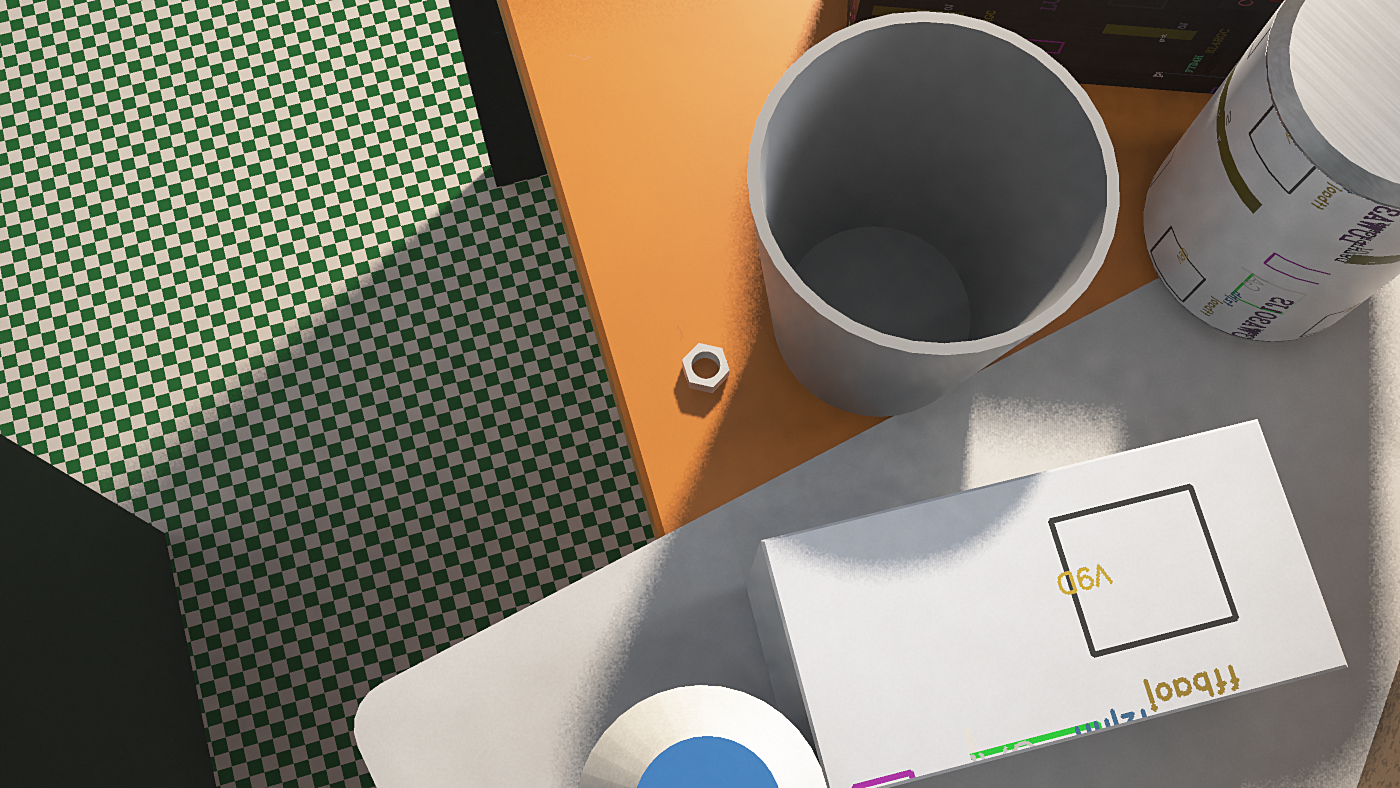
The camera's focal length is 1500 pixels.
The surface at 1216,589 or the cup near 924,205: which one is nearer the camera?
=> surface at 1216,589
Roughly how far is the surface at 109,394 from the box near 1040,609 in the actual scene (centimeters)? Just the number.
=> 99.6
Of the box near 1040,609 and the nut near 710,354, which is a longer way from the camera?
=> nut
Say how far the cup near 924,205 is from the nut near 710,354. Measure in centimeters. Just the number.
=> 7.9
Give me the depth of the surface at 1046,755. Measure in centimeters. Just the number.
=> 43.3
